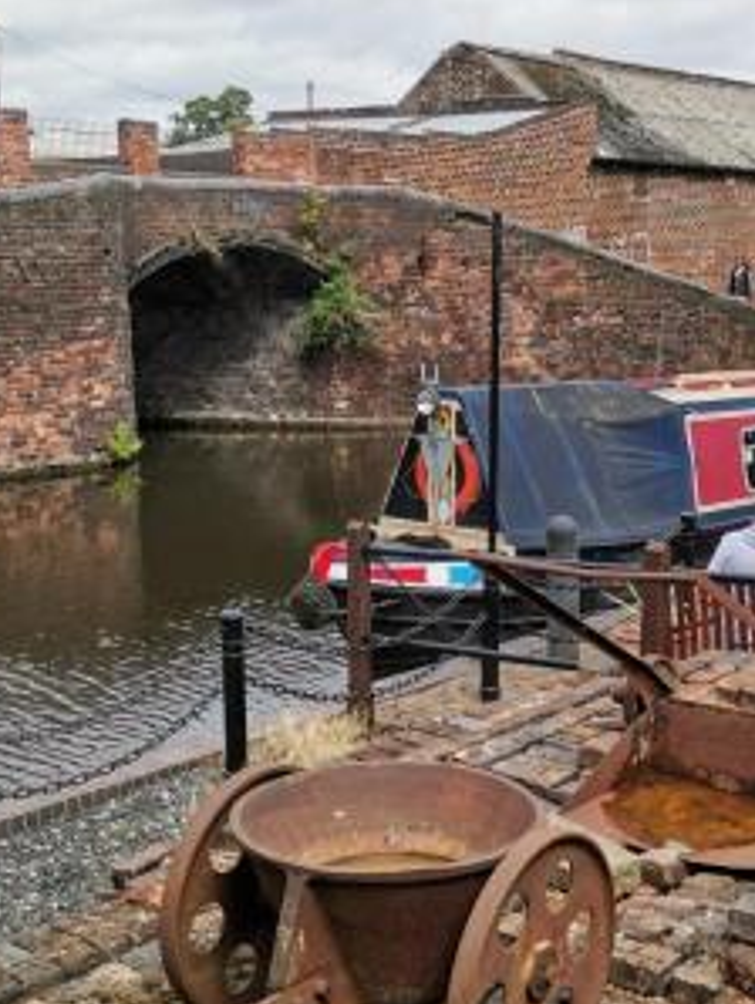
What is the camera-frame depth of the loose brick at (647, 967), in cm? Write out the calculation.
Opposite edges: (617, 941), (681, 962)
Actual size parallel to the image plane ≈ 21.2 cm
Apparent size = sqrt((681 - 617)^2 + (962 - 941)^2) = 67 px
Focal length ≈ 1520 px
Depth = focal length * actual size / apparent size = 1520 * 21.2 / 67 = 481.0 cm
